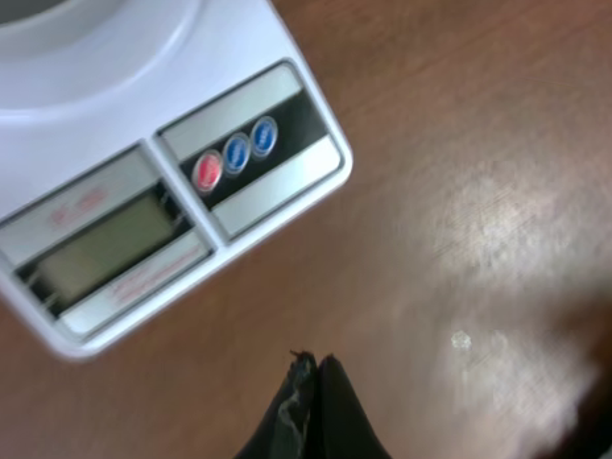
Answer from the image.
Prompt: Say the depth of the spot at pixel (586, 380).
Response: The range from the camera to the spot at pixel (586, 380) is 26.9 centimeters.

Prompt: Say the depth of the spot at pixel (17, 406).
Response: The range from the camera to the spot at pixel (17, 406) is 18.5 centimeters.

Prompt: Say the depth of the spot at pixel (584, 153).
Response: The range from the camera to the spot at pixel (584, 153) is 26.6 centimeters.

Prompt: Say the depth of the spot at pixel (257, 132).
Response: The range from the camera to the spot at pixel (257, 132) is 19.2 centimeters.

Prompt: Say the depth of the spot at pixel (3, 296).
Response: The range from the camera to the spot at pixel (3, 296) is 18.4 centimeters.

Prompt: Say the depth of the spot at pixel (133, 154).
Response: The range from the camera to the spot at pixel (133, 154) is 17.7 centimeters.

